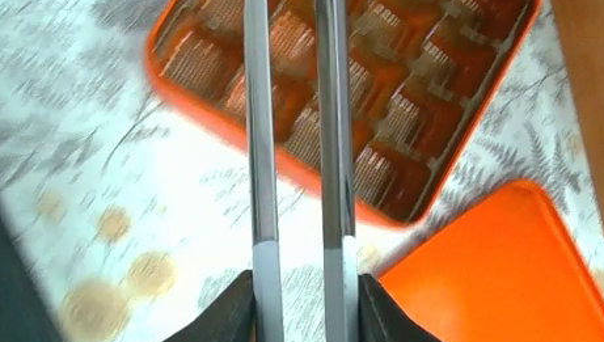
Operator: Camera-to-spot at (253, 299) range?
Robot: 12.6cm
Operator: What depth would a depth sensor at the camera report for the spot at (140, 199)?
Robot: 34.4cm
Operator: Estimate how far from the lens the spot at (397, 93) is.
Robot: 36.2cm
Operator: How far off is the spot at (267, 244) from whoever took this picture?
Robot: 12.6cm
Operator: Please report the distance between the lens and the spot at (372, 159).
Robot: 36.0cm
